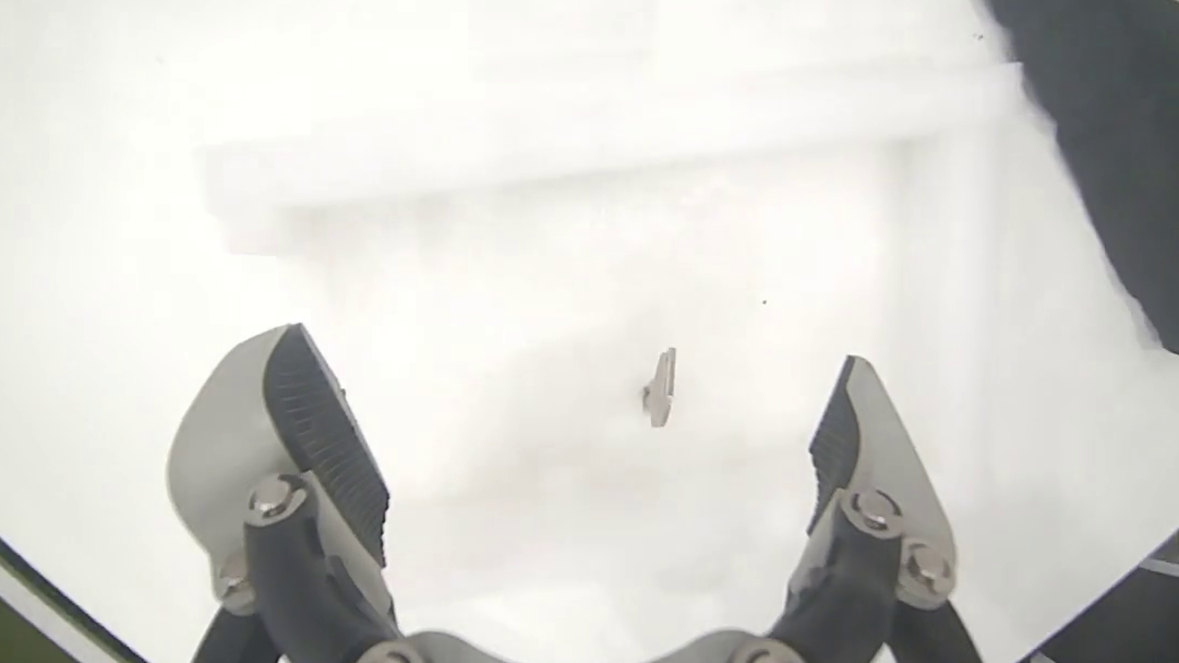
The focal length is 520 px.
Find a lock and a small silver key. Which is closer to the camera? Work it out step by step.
Lock: at (1127, 93), depth ≈ 18.2 cm
Small silver key: at (661, 384), depth ≈ 20.2 cm
Comparison: 18.2 < 20.2
Closer to the camera: lock
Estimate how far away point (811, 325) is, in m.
0.20
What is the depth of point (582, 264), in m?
0.19
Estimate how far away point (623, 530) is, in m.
0.22
